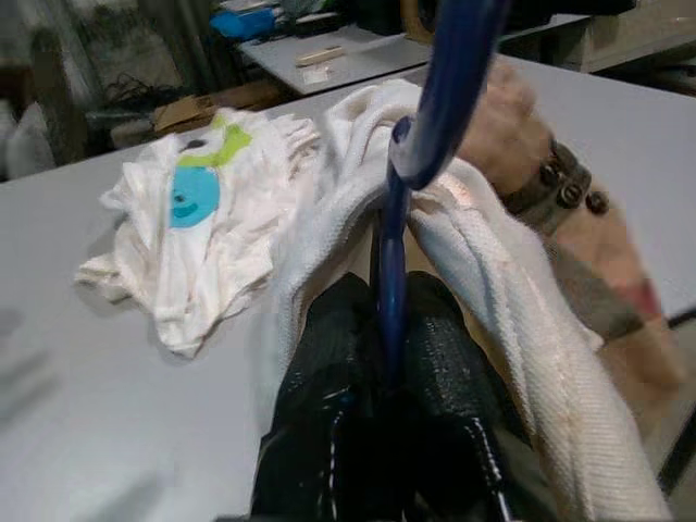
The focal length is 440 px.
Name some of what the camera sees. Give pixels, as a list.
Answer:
- brownish patterned garment (550, 234)

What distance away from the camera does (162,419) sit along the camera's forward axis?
0.956ft

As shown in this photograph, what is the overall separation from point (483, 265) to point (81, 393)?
345 mm

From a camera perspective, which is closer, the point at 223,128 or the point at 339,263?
the point at 339,263

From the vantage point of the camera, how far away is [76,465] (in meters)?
0.273

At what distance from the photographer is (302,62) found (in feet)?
3.422

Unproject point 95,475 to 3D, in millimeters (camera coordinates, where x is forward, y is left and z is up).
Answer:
(265, 153, -133)

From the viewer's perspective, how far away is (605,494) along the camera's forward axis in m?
0.062

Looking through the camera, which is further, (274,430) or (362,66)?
(362,66)

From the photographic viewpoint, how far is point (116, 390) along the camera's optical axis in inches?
12.57

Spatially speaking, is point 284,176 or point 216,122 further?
point 216,122

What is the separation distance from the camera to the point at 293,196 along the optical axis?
1.598 feet

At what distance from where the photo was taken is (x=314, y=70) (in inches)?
39.15

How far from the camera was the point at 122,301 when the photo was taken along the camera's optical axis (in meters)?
0.408

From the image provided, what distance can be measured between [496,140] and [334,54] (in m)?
0.962

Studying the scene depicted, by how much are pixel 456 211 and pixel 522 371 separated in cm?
3.3

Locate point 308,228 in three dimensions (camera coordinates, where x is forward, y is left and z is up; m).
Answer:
(0.092, 0.008, 0.006)

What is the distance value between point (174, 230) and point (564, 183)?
335 mm
